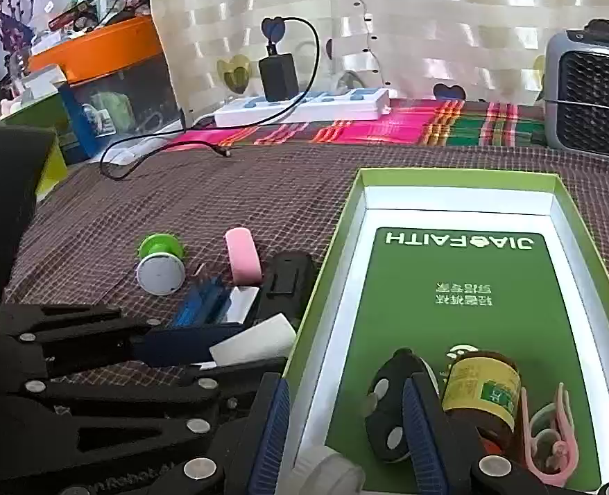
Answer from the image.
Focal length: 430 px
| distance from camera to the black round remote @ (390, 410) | 15.7 centimetres. |
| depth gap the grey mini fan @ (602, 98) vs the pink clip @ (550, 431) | 17.5 centimetres. |
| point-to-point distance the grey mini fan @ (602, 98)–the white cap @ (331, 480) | 38.8 centimetres. |
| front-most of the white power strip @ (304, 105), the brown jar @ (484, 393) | The brown jar. |
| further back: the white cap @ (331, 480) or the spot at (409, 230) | The spot at (409, 230). |
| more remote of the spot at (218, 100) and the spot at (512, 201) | The spot at (218, 100). |
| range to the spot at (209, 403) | 13.7 centimetres. |
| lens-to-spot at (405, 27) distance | 52.4 centimetres. |
